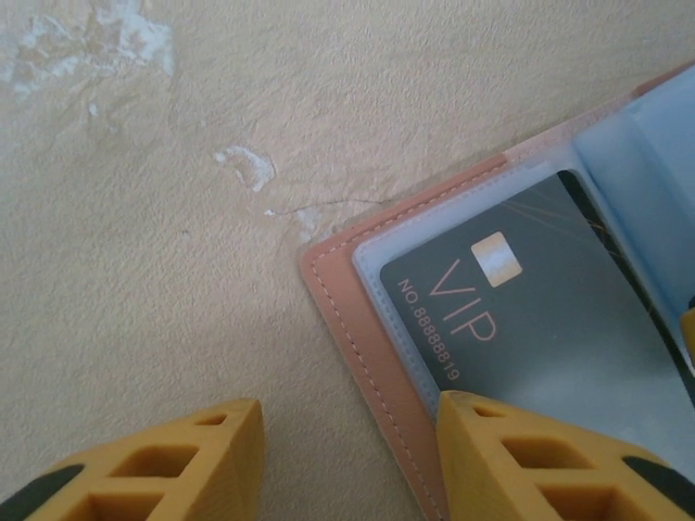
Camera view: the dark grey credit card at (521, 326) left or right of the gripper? Right.
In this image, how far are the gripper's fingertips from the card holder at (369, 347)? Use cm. 1.5 cm.
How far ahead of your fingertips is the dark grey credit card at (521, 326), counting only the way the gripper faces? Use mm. 11 mm.
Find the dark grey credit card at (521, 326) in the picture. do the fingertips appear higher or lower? Lower.
